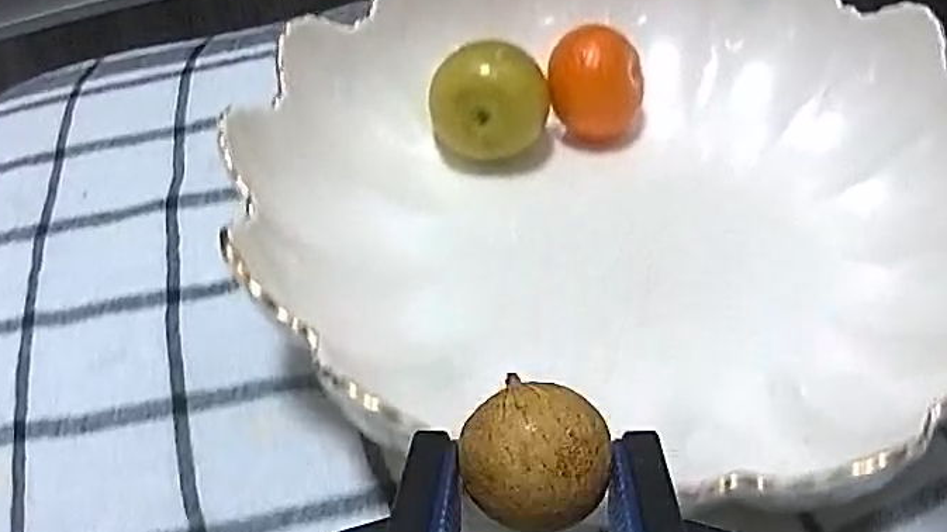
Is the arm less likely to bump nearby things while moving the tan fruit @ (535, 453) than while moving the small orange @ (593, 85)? yes
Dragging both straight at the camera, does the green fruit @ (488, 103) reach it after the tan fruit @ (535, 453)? yes
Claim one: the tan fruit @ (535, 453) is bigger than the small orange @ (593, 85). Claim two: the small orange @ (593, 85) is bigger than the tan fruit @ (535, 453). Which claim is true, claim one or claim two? claim two
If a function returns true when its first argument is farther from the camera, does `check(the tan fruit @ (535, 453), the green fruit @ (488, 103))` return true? no
